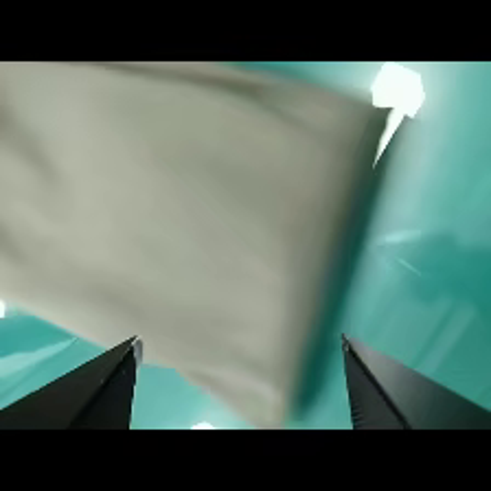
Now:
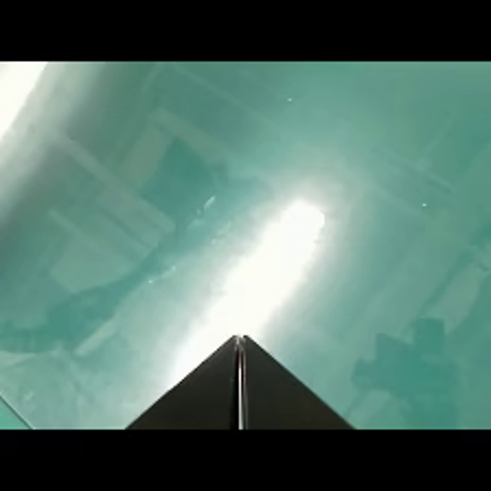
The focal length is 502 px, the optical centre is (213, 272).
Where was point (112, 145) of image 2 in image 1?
out of view
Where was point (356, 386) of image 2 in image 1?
out of view
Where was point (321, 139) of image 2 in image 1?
[250, 174]
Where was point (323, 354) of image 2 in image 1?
out of view
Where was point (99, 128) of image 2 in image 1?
out of view
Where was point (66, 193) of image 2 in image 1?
out of view
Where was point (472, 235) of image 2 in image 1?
out of view
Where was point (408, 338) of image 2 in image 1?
out of view
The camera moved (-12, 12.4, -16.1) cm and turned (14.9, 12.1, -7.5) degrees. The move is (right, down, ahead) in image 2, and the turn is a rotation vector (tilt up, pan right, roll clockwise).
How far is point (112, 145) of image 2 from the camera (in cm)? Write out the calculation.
Match in image 1: out of view, so can't triangulate
Depth ≈ 46.1 cm
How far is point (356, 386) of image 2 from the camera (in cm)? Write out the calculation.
Match in image 1: out of view, so can't triangulate
Depth ≈ 38.2 cm
